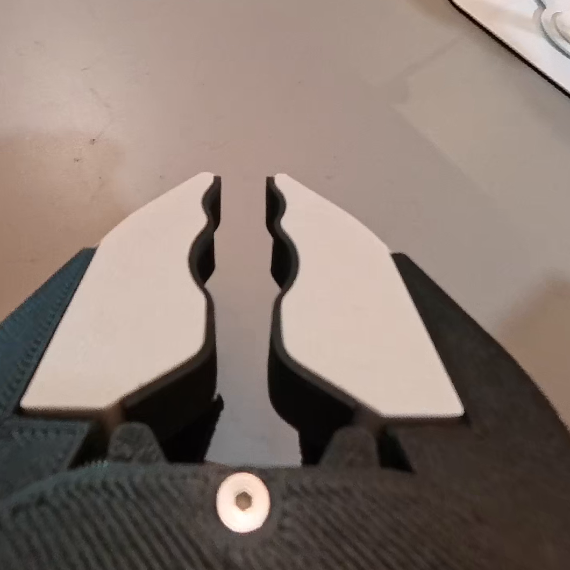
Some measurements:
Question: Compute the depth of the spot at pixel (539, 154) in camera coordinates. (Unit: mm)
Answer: approximately 292mm

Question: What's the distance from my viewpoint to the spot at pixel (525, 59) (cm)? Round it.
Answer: approximately 34cm

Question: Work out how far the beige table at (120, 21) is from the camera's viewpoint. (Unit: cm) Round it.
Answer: approximately 22cm

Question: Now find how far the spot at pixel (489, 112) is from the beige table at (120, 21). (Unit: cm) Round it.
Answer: approximately 25cm

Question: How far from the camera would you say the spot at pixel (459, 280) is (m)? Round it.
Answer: approximately 0.23m

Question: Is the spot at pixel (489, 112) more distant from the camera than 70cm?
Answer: no

